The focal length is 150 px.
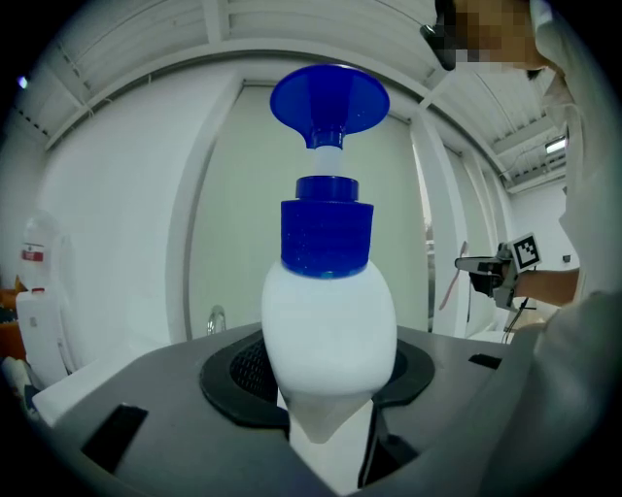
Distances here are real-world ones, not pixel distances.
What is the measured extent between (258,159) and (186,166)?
35.0cm

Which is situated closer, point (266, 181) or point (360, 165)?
point (266, 181)

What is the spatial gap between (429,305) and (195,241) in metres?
1.44

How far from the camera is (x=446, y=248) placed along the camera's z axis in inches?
32.23

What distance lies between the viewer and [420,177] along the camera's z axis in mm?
948

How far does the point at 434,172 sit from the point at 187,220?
162.2cm

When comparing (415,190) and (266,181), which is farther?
(415,190)

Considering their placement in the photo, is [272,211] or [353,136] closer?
[272,211]

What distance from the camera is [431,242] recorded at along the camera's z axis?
88.6 centimetres

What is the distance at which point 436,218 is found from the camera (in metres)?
0.89

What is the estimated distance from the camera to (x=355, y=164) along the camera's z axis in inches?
31.74

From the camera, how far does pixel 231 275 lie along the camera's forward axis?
0.59m

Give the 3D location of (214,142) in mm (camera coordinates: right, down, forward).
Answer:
(-548, -594, 621)

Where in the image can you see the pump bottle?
(328, 319)

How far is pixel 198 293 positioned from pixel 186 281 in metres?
0.08

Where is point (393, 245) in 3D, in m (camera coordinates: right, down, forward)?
(0.470, -0.019, 0.795)

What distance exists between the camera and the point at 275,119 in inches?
28.63

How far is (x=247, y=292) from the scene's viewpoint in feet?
1.95
